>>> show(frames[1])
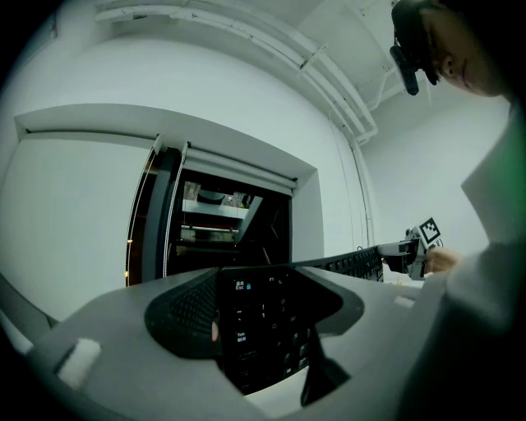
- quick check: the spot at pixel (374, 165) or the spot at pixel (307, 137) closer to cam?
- I'd say the spot at pixel (307, 137).
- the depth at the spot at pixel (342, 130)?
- Looks like 147.5 cm.
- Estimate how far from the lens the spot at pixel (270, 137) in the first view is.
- The spot at pixel (270, 137) in the first view sits about 56.9 cm away.
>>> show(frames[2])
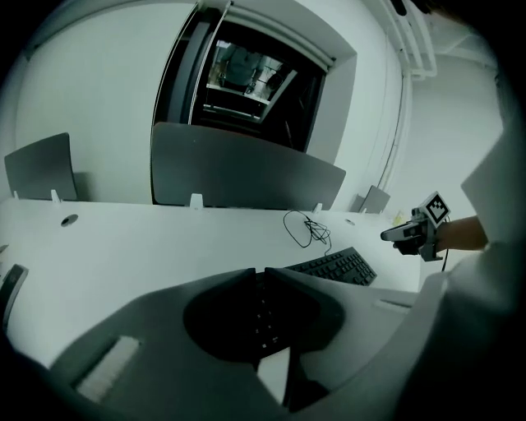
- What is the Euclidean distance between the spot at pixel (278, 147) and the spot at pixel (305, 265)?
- They're about 35.6 cm apart.
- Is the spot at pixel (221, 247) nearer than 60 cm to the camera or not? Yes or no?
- Yes.
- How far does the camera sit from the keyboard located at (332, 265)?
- Close to 26.5 cm.
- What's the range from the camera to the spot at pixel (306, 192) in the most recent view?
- 53.5 cm or so.
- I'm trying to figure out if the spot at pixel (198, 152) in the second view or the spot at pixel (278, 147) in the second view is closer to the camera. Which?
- The spot at pixel (198, 152) in the second view sits closer.
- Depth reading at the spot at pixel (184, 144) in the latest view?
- 28.0 cm or so.
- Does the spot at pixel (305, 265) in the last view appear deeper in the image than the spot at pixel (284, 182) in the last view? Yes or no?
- No.
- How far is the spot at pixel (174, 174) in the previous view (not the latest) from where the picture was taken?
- It's 52.6 cm away.
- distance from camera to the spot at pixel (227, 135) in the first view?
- Looks like 48.9 cm.
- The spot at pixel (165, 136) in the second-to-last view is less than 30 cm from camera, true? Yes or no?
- No.
